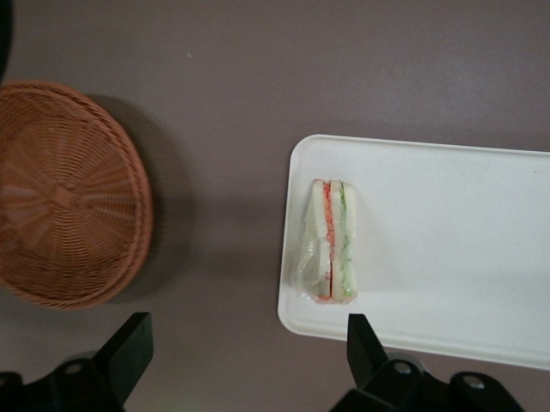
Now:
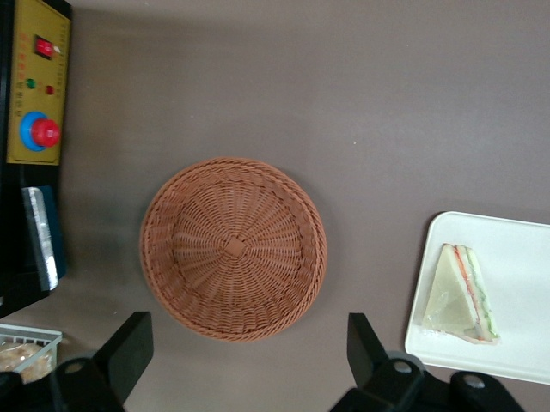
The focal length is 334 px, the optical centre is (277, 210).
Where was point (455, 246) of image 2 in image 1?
[327, 182]
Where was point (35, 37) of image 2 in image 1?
out of view
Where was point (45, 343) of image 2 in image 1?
out of view
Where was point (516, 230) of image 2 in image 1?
[407, 155]
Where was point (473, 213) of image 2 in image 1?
[350, 136]
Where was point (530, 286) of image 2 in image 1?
[432, 230]
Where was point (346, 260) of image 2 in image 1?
[198, 208]
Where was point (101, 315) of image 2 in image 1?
out of view
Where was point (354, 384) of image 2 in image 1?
[228, 359]
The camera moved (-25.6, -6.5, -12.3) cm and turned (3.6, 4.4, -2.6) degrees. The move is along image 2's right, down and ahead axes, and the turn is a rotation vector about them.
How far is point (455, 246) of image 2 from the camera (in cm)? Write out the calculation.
Same point in image 1: (327, 182)
Lens distortion: small
Without the rotation = (327, 182) rotated by (-3.6, -4.4, 2.6) degrees = (302, 205)
Parallax in x = 302 - 455 = -153 px
Pixels from centre = 302 - 277 = 25 px
Depth = (focal length · move right - pixels from centre · move ahead) / parallax = (334 · (-25.6) - 25 · (-12.3)) / (-153) = (-8550.4 - (-307.5)) / (-153) = -8242.9 / (-153) = 53.9 cm
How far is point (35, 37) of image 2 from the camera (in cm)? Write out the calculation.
Same point in image 1: out of view, so can't triangulate
Depth ≈ 45.7 cm
